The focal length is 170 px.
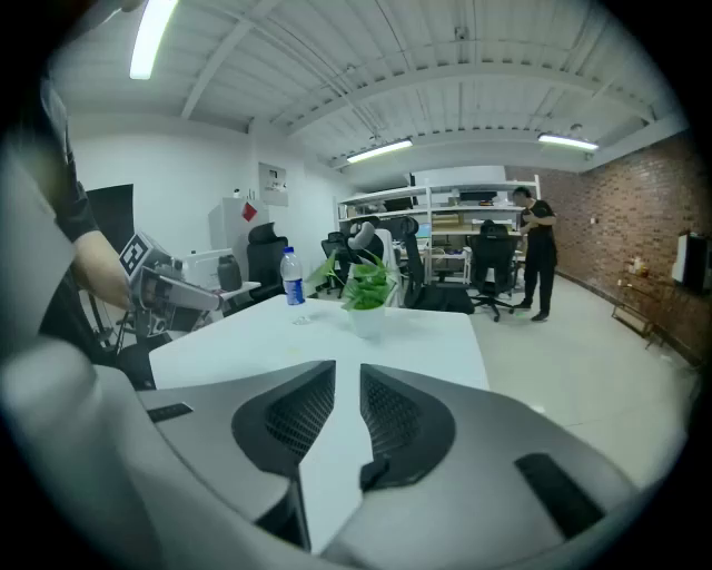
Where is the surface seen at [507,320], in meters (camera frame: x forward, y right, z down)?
(1.617, 1.887, 0.494)

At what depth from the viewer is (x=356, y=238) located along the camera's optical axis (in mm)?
1488

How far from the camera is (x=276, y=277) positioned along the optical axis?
1361 mm

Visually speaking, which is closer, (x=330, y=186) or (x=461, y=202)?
(x=461, y=202)

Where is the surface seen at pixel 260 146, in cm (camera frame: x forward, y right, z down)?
(176.1, -129.0, -183.7)

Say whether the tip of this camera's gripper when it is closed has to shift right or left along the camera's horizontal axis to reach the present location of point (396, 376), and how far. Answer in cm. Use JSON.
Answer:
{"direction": "right", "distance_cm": 3.0}

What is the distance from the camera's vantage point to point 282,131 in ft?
6.614

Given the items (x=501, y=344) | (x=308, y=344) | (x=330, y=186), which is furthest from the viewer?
(x=330, y=186)

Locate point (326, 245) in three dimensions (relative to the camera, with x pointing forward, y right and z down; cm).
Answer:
(280.7, -48.4, -59.1)

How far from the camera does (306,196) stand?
272.5 centimetres

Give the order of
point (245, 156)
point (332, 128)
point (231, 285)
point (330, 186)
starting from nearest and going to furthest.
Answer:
point (231, 285) → point (245, 156) → point (332, 128) → point (330, 186)

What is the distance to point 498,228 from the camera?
147.1 cm

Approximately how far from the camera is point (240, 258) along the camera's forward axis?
1465mm

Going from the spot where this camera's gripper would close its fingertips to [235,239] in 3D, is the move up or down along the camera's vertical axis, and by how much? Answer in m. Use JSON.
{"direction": "up", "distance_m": 0.441}

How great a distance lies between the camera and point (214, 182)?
139.5 centimetres

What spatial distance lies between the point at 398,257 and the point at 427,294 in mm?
499

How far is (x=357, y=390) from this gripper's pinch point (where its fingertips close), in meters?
0.197

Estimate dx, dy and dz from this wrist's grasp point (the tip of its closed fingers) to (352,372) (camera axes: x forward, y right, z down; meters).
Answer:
(0.189, 0.002, 0.123)

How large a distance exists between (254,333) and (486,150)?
4.371 meters

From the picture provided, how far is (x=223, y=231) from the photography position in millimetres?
1321

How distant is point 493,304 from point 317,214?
319.2 cm

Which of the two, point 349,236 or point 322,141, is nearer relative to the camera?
point 349,236

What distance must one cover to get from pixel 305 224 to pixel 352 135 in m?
1.892

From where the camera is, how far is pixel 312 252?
2981mm

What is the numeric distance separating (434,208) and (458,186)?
29.11 inches

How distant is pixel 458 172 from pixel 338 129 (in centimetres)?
279.3
